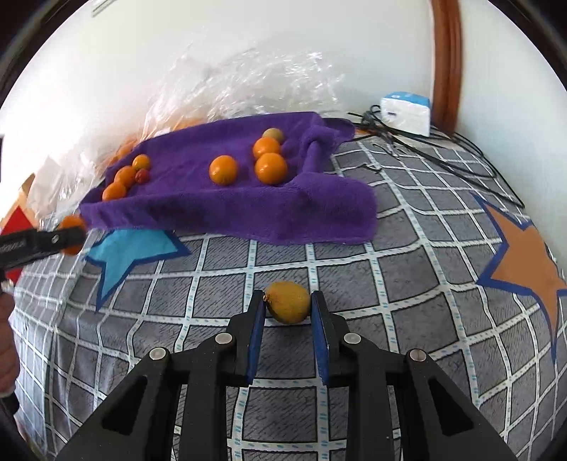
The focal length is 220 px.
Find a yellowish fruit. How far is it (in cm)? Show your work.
Location: (288, 301)
Edges: (286, 280), (288, 324)
Span in pixels = √((288 − 286)² + (324 − 280)²) = 44 px
Real span ≈ 2.3 cm
Distance = focal length × real span ÷ span in pixels = 220 × 2.3 ÷ 44 = 11.5 cm
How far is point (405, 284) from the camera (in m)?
0.122
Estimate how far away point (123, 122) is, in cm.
39.3
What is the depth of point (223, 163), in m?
0.207
